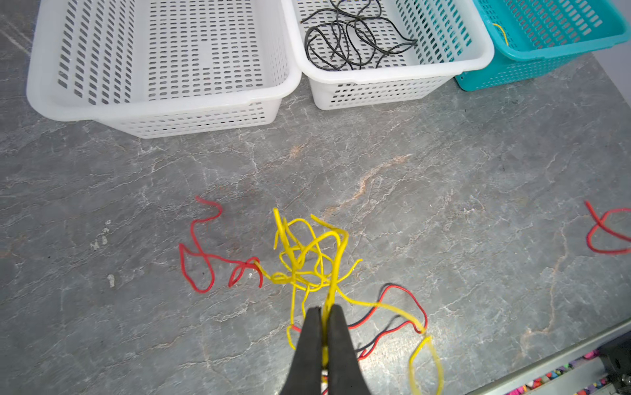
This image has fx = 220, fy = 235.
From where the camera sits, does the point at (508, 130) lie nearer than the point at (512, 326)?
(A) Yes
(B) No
B
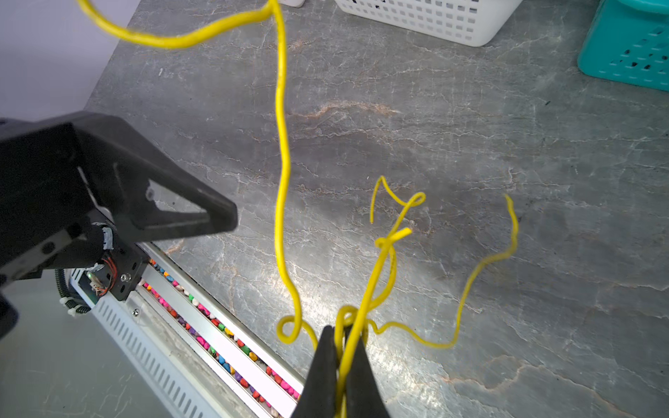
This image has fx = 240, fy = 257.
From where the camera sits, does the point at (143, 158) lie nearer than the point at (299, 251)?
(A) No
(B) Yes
B
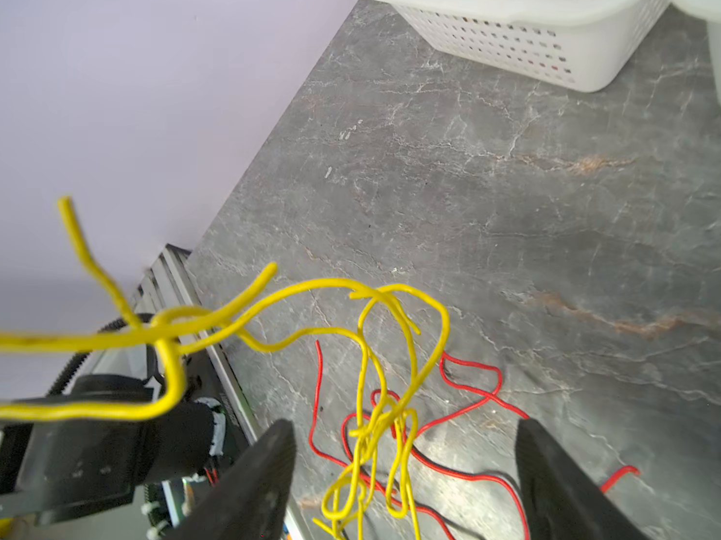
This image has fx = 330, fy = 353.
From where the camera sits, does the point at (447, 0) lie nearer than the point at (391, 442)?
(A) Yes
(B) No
A
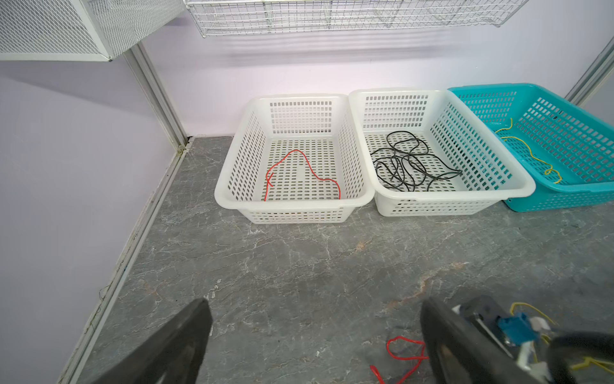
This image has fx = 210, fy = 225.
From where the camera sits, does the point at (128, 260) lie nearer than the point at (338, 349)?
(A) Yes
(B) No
B
